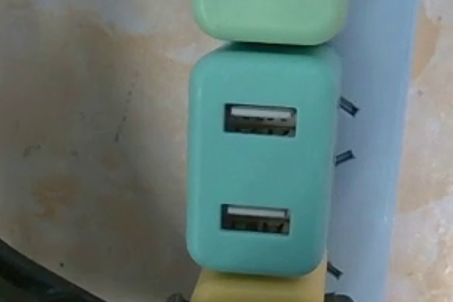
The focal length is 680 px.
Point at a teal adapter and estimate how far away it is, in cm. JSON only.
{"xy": [263, 91], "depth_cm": 11.4}
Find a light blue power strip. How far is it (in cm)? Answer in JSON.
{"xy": [383, 16], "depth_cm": 15.7}
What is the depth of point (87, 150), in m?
0.196
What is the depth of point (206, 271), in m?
0.134
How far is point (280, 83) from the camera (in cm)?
11.4
